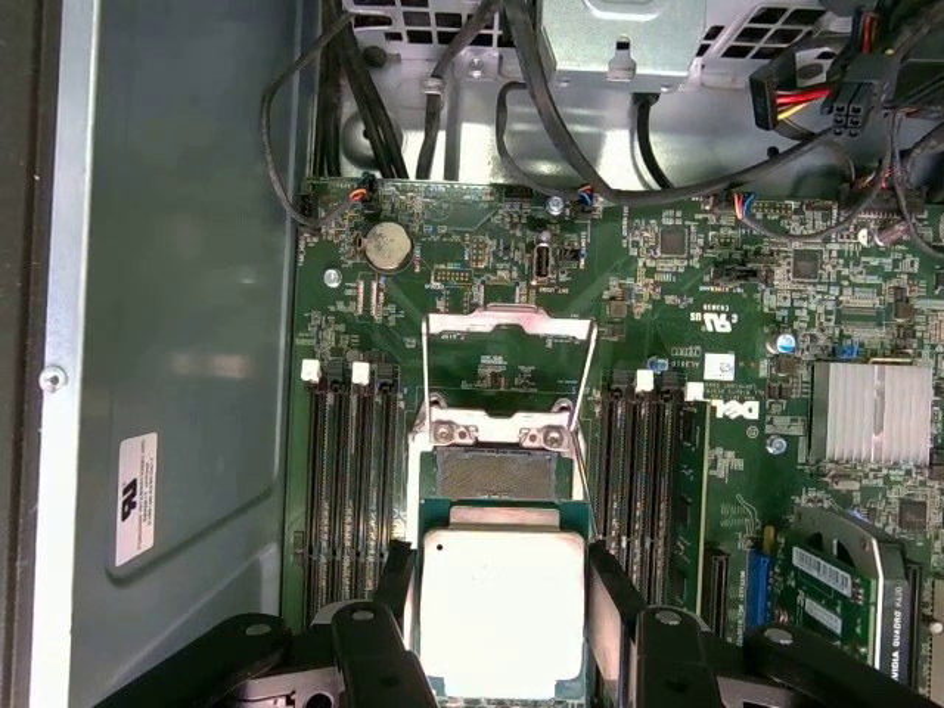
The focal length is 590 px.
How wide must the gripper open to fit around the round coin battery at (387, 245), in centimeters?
It measures about 2.1 cm.

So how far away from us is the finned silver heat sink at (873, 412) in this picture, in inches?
Its depth is about 9.5 in.

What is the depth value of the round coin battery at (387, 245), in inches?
It's roughly 9.8 in from the lens.

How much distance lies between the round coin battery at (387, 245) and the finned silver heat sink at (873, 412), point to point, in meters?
I get 0.215 m.

